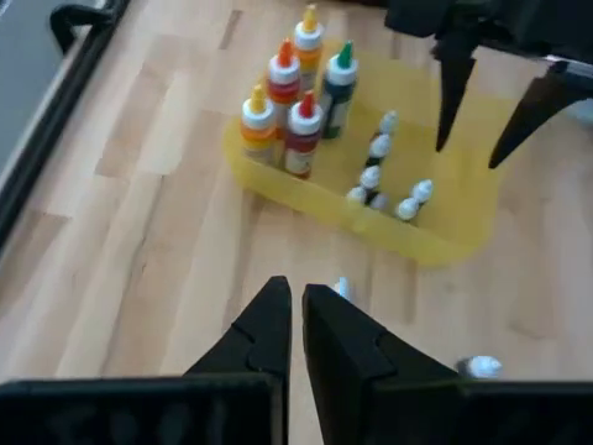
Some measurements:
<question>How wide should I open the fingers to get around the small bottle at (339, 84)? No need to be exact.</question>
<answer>Approximately 3 cm.</answer>
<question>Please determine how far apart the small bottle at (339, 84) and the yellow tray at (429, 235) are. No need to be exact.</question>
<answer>Around 17 cm.</answer>
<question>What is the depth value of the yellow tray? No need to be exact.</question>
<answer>Looks like 34 cm.</answer>
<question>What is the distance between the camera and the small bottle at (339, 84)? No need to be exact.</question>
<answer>Close to 39 cm.</answer>
